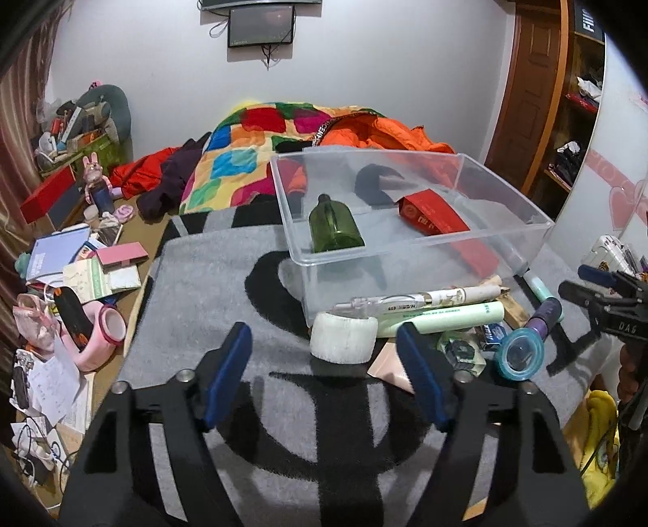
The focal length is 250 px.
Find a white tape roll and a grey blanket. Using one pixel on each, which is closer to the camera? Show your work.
White tape roll: at (343, 337), depth: about 12.7 cm
Grey blanket: at (195, 283), depth: about 19.7 cm
Comparison: 12.7 < 19.7
Closer: white tape roll
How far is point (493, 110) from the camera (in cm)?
165.4
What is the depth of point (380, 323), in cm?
15.7
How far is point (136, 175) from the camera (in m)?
0.820
